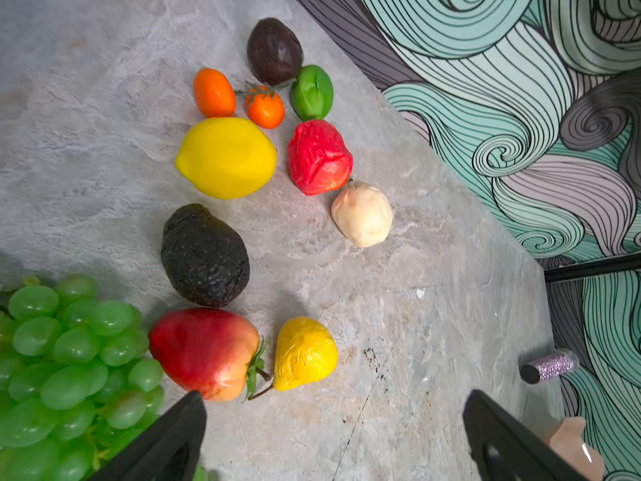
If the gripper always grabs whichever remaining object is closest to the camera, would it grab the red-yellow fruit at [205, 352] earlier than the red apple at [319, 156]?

yes

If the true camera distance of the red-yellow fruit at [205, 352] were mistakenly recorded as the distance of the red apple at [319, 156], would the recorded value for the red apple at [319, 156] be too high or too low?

too low

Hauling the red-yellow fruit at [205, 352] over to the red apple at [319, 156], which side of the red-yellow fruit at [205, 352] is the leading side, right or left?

right

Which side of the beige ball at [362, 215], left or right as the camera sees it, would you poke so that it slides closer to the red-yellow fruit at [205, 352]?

right

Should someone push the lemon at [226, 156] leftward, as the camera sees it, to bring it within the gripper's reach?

no

